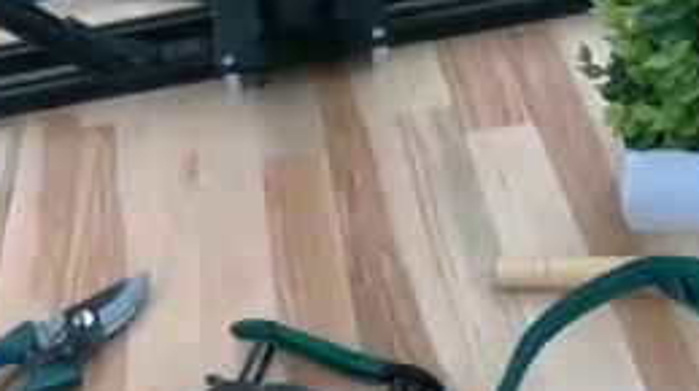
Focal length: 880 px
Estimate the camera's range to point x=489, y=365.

46.8cm

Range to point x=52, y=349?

47.4cm

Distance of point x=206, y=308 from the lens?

50.6cm

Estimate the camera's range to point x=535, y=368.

46.5cm

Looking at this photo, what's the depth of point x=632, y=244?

52.1cm

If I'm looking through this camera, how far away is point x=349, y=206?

55.9cm

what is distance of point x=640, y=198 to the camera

50.5cm

